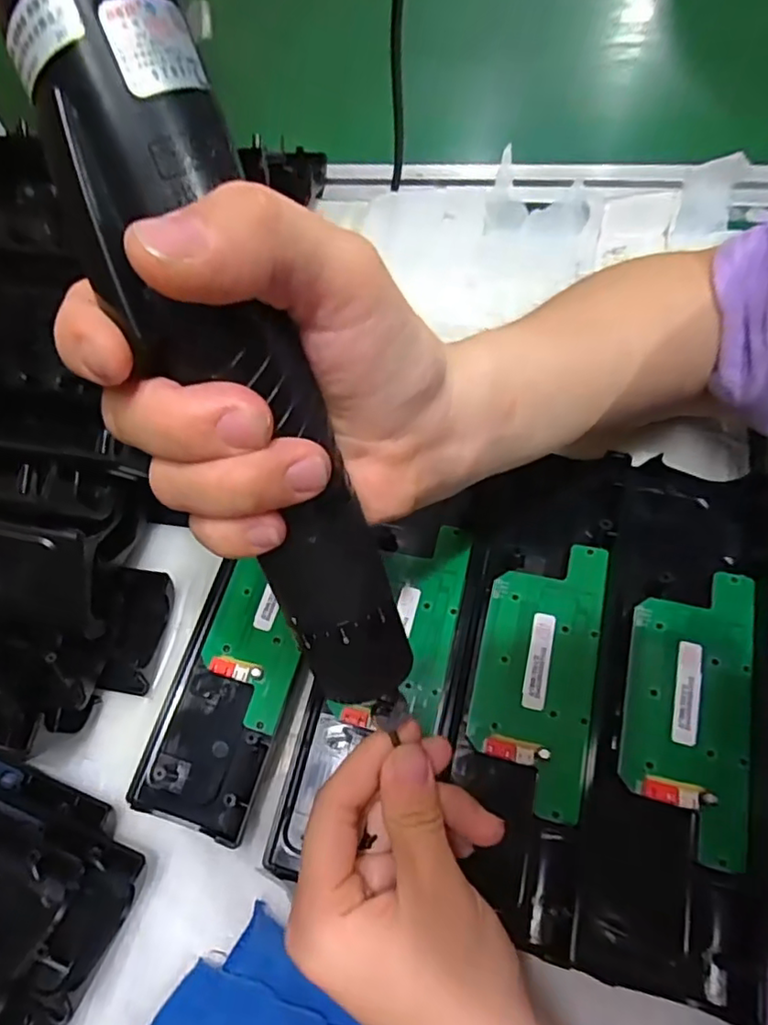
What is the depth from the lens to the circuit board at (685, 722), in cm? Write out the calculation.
Edges: (717, 572), (708, 869)
Actual span across the line of sight ≈ 13.8 cm
Span in the image = √((717 - 708)² + (869 - 572)²) = 297 px
Focal length ≈ 600 px
Depth = focal length · actual span / span in the image = 600 · 13.8 / 297 = 27.9 cm
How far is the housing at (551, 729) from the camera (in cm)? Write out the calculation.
Edges: (561, 459), (509, 934)
Actual span across the line of sight ≈ 24.3 cm
Span in the image = √((561 - 509)² + (934 - 459)²) = 478 px
Depth = focal length · actual span / span in the image = 600 · 24.3 / 478 = 30.5 cm
